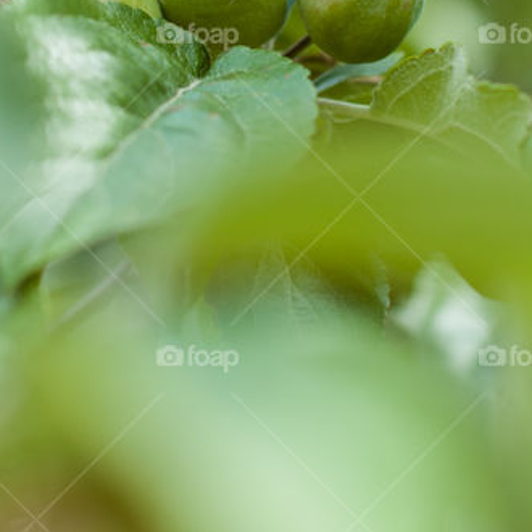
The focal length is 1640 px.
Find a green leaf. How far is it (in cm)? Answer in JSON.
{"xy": [139, 121], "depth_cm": 26.0}
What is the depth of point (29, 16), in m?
0.263
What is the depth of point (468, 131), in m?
0.284
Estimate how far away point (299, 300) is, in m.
0.271
